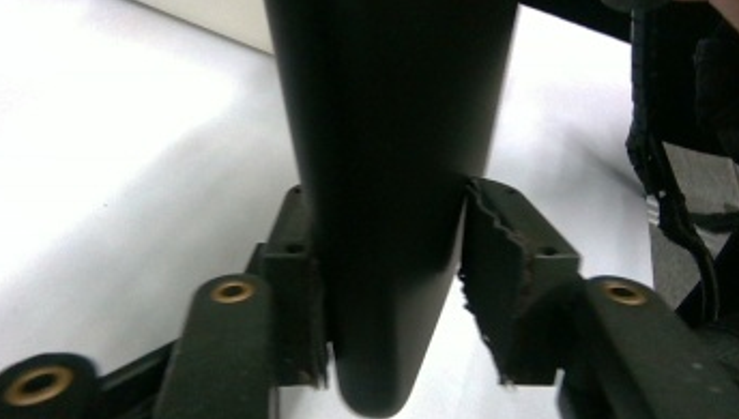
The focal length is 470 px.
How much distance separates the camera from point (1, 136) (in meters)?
0.226

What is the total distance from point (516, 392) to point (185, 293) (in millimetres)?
143

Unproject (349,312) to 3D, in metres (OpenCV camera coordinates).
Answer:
(-0.004, 0.018, 0.080)

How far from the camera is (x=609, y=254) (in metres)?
0.259

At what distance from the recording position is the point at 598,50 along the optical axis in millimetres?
432

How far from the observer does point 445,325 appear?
0.208 m

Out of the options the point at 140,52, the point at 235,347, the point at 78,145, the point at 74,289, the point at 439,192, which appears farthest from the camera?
the point at 140,52

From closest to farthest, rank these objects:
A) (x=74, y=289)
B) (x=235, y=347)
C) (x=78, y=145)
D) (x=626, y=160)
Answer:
(x=235, y=347) → (x=74, y=289) → (x=78, y=145) → (x=626, y=160)

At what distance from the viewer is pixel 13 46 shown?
0.896 feet

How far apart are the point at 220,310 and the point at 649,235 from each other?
11.71 inches

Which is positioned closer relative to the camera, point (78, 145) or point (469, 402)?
point (469, 402)

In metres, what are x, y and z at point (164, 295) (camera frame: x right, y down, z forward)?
(-0.085, 0.036, 0.190)

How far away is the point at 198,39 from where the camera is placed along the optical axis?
12.39 inches

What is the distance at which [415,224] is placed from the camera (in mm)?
80

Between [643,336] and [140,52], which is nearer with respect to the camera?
[643,336]

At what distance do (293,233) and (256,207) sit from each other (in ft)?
0.499

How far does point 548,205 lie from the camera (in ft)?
0.906

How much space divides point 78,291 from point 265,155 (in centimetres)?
11.2

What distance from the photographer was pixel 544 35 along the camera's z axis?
43.0 cm

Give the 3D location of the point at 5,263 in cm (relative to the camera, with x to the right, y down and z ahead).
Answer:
(-14.9, 2.2, 18.5)

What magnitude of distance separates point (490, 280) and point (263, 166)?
187 millimetres

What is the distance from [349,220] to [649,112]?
269mm

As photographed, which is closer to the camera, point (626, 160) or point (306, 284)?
point (306, 284)
